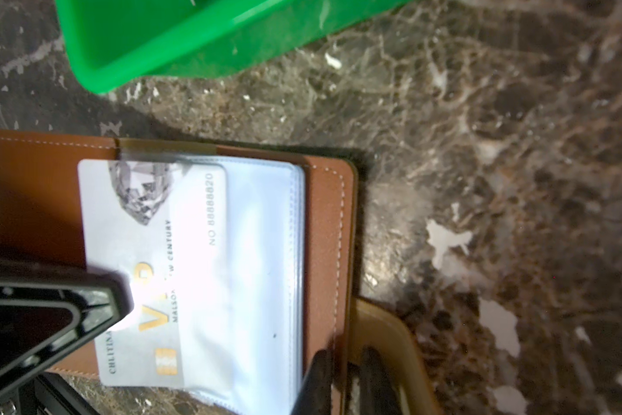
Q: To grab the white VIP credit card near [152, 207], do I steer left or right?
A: Left, judging by the image.
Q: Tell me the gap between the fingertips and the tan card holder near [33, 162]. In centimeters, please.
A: It measures 13.9 centimeters.
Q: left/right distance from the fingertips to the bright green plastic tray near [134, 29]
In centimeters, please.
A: About 5.9 centimeters left, I think.
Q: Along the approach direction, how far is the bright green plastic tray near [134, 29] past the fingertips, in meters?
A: 0.036 meters forward.
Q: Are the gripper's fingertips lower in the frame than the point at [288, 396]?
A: No.
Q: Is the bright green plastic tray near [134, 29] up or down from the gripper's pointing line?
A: It's up in the gripper's frame.
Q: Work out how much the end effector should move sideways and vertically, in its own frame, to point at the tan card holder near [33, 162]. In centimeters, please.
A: The gripper should go 12.1 centimeters left and 4.7 centimeters up.
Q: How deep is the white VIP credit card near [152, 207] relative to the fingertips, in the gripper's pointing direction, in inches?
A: I'd say 1.3 inches.
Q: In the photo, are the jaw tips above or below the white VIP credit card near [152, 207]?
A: In the photo, the jaw tips are below the white VIP credit card near [152, 207].
